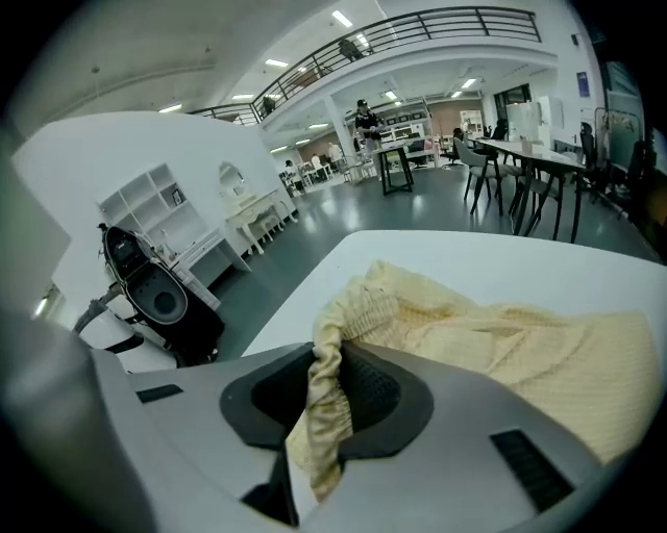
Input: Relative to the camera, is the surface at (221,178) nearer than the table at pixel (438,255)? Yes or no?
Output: No
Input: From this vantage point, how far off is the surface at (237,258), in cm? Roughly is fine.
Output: 209cm
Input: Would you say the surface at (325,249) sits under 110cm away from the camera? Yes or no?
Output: No
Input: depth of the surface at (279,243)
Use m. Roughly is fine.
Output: 2.54m
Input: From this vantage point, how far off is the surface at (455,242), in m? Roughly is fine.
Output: 0.24m
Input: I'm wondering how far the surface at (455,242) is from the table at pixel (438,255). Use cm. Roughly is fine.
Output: 5cm
